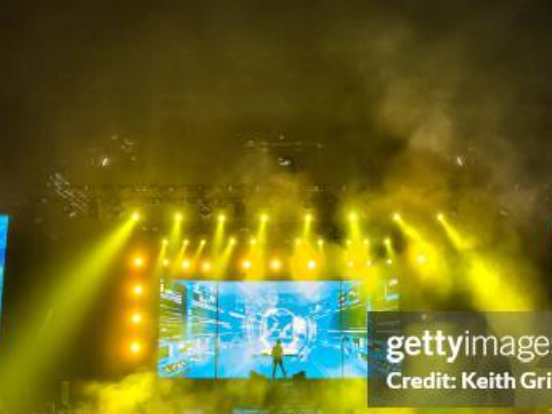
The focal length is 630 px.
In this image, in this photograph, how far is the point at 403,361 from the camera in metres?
18.6

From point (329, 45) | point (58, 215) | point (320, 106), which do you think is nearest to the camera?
point (329, 45)

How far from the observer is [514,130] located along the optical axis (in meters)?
13.9

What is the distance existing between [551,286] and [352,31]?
14172 millimetres

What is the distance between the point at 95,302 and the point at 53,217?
14.5 feet

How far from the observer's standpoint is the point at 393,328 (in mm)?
21282

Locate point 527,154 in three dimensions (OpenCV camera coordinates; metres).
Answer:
(6.19, -1.27, 15.53)

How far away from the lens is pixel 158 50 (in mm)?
10612

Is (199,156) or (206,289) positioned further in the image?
(206,289)

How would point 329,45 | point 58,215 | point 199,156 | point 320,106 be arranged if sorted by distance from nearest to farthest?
point 329,45 → point 320,106 → point 199,156 → point 58,215

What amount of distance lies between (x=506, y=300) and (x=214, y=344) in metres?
9.93

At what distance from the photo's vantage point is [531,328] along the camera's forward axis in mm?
20086

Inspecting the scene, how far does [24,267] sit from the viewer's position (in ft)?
73.7

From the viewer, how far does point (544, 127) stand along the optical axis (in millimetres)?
13697

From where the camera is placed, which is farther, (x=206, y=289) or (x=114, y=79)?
(x=206, y=289)

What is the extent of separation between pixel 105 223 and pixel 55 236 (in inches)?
75.9

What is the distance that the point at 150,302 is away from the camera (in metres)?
22.1

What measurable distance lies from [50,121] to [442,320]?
1395cm

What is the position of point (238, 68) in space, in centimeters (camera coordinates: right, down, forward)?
(-66, -243, 1122)

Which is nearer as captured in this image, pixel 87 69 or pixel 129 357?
pixel 87 69

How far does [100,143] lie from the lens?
1508cm

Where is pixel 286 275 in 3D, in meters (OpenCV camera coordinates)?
(0.38, 2.47, 22.43)

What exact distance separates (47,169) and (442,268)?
12974 millimetres
